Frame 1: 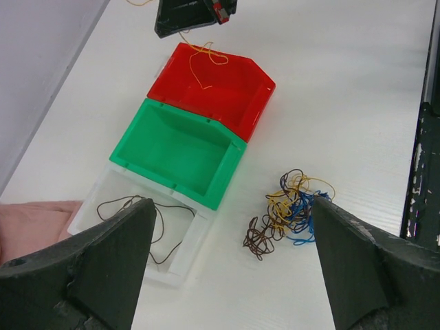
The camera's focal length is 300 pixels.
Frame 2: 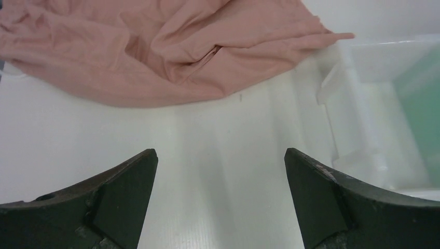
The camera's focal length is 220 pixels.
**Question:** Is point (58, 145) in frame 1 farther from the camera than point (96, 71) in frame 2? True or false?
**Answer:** true

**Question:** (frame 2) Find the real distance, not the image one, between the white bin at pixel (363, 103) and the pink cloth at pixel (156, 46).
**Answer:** about 24.9 cm

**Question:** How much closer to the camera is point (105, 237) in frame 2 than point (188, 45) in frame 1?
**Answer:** 43.6 cm

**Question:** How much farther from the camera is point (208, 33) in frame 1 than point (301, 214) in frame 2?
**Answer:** 50.3 cm

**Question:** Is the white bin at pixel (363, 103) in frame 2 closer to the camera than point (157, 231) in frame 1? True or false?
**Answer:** true

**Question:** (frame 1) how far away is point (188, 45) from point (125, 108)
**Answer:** about 18.5 cm

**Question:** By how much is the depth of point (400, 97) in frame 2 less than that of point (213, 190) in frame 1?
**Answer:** 16.1 cm

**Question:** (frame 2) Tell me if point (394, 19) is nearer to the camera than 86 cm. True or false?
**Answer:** true

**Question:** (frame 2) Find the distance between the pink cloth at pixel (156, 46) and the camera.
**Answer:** about 29.1 cm

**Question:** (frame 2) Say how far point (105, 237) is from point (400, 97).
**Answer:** about 35.7 cm

